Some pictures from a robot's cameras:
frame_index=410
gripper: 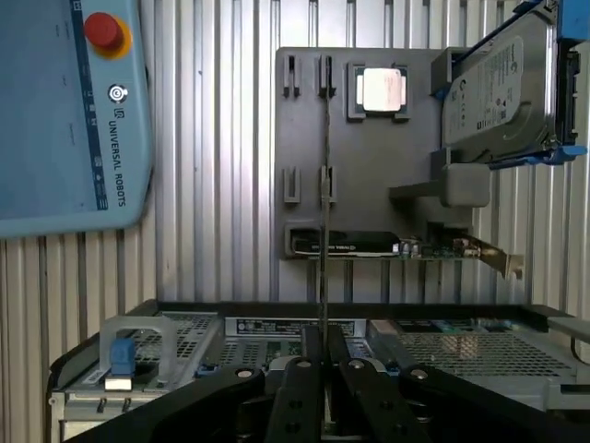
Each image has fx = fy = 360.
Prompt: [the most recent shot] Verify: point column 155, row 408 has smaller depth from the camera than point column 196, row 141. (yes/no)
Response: Yes.

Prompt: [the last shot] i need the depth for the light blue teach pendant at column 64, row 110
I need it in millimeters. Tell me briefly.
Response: Depth: 335 millimetres.

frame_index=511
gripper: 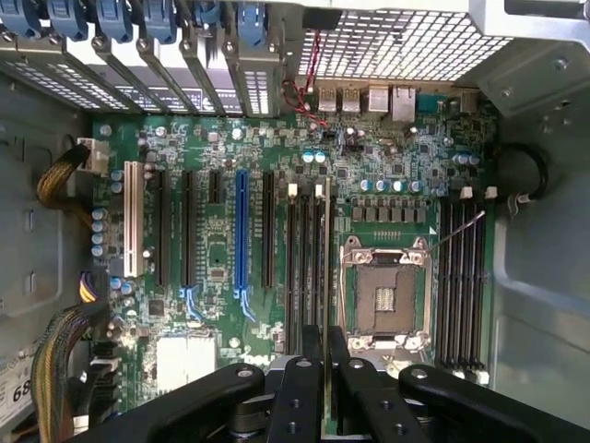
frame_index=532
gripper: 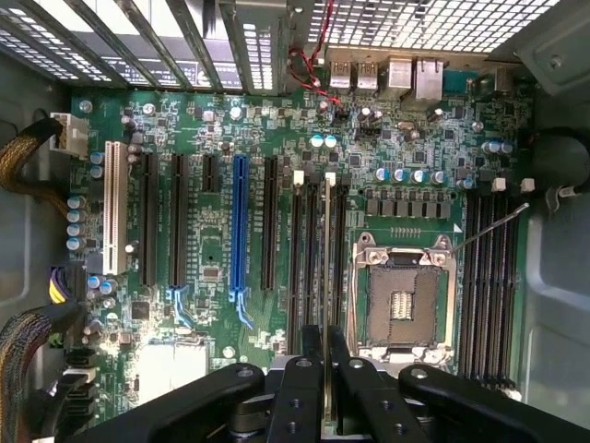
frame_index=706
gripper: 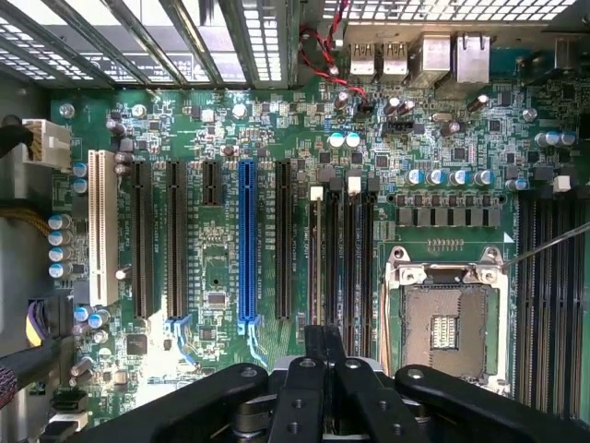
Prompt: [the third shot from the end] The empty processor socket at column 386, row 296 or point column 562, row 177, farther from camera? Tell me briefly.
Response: Looks like the empty processor socket at column 386, row 296.

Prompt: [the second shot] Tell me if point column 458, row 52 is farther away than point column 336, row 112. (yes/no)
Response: No.

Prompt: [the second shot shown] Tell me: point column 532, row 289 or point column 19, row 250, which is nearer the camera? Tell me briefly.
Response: It's point column 19, row 250.

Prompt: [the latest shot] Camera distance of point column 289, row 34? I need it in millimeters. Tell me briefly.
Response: It's roughly 148 millimetres from the lens.

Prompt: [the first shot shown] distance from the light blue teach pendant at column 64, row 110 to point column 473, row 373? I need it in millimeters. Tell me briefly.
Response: Estimated: 407 millimetres.

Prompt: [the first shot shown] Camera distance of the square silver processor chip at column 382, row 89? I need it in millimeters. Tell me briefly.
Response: It's 359 millimetres away.

